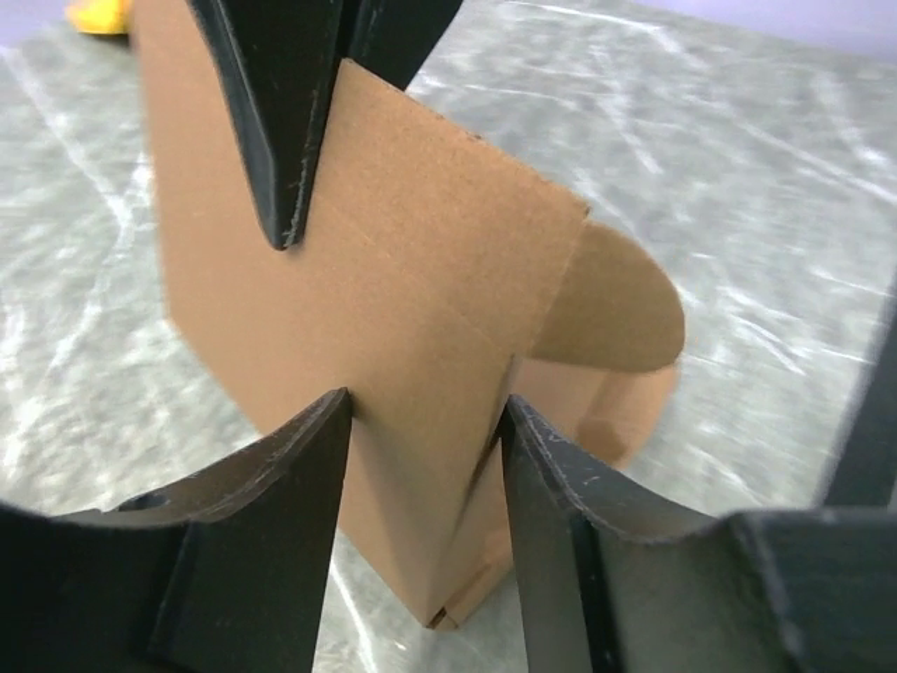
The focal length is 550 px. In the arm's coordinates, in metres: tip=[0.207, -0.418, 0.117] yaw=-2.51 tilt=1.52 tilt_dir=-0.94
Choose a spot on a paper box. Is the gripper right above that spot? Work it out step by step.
Paper box: at (453, 281)
Spot straight below the gripper: (424, 405)
Error right in the picture: about 0.012 m
Error up in the picture: about -0.009 m, ignoring height (the point only appears above the landing spot because of the viewpoint)
Picture right, in the arm's axes = (cos(yaw), sin(yaw)) = (cos(-2.51), sin(-2.51)) = (-0.807, -0.590)
Picture up, in the arm's axes = (-sin(yaw), cos(yaw)) = (0.590, -0.807)
Move = error right * picture right + error up * picture up = 0.012 * (-0.807, -0.590) + (-0.009) * (0.590, -0.807) = (-0.015, 0.000) m
Target = tip + move = (0.207, -0.418) + (-0.015, 0.000) = (0.192, -0.418) m
Length of the move = sqrt((-0.015)^2 + 0.000^2) = 0.015 m
Lined up (within 0.02 m)? 0.015 < 0.02, so yes
